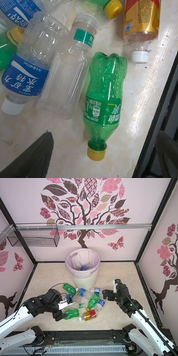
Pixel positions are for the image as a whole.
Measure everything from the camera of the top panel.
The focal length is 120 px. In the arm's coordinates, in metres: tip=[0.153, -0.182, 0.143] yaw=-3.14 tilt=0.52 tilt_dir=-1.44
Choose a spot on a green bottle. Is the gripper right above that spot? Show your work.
Green bottle: pixel (103, 88)
Going straight down, the gripper lands at: (105, 112)
Offset right in the image ≈ -0.003 m
Offset up in the image ≈ 0.032 m
Image right, in the arm's axes = (cos(yaw), sin(yaw)) = (cos(-3.14), sin(-3.14)) = (-1.000, -0.002)
Image up, in the arm's axes = (-sin(yaw), cos(yaw)) = (0.002, -1.000)
Move = offset right × image right + offset up × image up = -0.003 × (-1.000, -0.002) + 0.032 × (0.002, -1.000) = (0.003, -0.032) m
Goal = tip + move = (0.153, -0.182) + (0.003, -0.032) = (0.156, -0.214) m
Length of the move = √(0.003² + (-0.032)²) = 0.032 m
Lined up (within 0.02 m)? 0.032 ≥ 0.02, so no
